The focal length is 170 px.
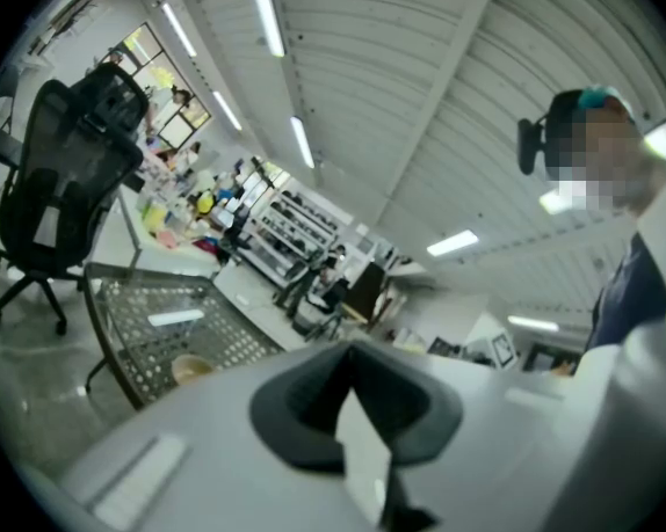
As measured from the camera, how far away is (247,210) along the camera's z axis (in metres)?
3.366

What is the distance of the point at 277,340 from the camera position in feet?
6.689

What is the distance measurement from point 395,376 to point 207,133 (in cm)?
623.4

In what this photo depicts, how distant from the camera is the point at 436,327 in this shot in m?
4.006

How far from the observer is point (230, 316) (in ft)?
2.407

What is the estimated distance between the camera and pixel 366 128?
6.190 feet

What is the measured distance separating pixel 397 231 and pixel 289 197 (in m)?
2.845

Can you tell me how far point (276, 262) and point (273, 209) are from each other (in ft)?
4.447

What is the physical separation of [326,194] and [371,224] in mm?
1491

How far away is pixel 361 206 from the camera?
412.6 cm

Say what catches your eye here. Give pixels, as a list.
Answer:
- bowl (190,367)

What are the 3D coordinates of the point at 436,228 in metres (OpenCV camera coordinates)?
(1.848, -0.653, 2.751)

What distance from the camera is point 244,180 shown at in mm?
5381

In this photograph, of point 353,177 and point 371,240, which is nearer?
point 353,177

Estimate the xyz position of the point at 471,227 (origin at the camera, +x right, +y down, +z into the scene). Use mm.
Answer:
(2066, -555, 2111)

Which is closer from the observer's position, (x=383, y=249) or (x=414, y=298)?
(x=383, y=249)

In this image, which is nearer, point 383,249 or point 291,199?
point 291,199

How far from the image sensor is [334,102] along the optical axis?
1.767 m
